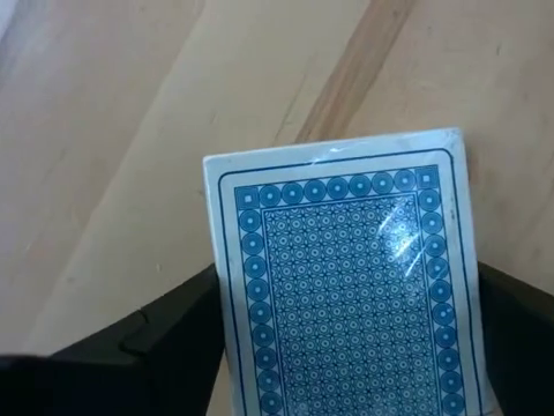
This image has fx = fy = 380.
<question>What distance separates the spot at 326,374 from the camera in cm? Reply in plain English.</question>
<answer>Estimated at 8.9 centimeters.</answer>
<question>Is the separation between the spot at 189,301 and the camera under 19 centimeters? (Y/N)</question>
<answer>Y</answer>
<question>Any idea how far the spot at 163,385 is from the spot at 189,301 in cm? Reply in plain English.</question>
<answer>Best guess: 1.8 centimeters.</answer>
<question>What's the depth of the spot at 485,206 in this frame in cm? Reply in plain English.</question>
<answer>Roughly 10.1 centimeters.</answer>
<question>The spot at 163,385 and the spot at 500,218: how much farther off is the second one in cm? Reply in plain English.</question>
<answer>About 3.2 centimeters further away.</answer>
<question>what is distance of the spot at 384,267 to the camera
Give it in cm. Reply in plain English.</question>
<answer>8.7 centimeters from the camera.</answer>
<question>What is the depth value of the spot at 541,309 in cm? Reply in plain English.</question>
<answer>Depth: 6.8 centimeters.</answer>
